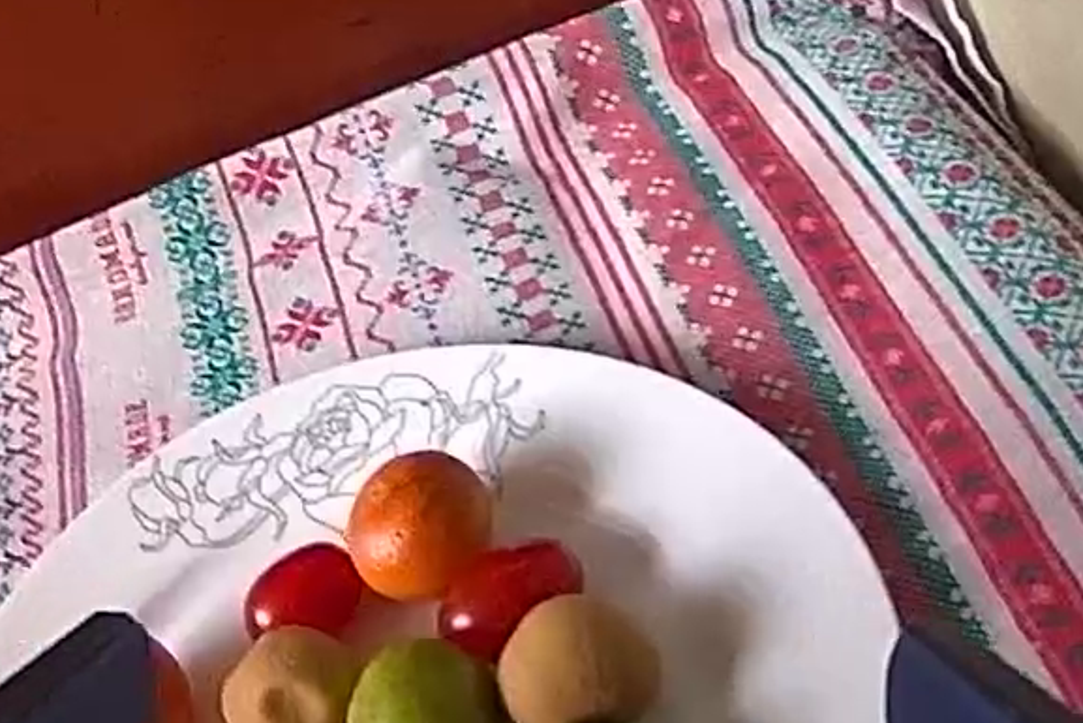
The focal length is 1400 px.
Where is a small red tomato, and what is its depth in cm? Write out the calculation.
Pixel: (502, 584)
Opposite edges: (447, 640), (561, 545)
Size in the image = √((561 − 447)² + (640 − 545)²) = 148 px
Physical size ≈ 2.9 cm
Distance from the camera = focal length × physical size ÷ size in the image = 1400 × 2.9 ÷ 148 = 27.4 cm
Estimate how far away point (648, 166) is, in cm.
36.9
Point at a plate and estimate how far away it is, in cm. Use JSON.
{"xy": [689, 517], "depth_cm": 28.1}
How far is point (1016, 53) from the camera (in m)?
0.352
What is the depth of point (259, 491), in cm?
31.8
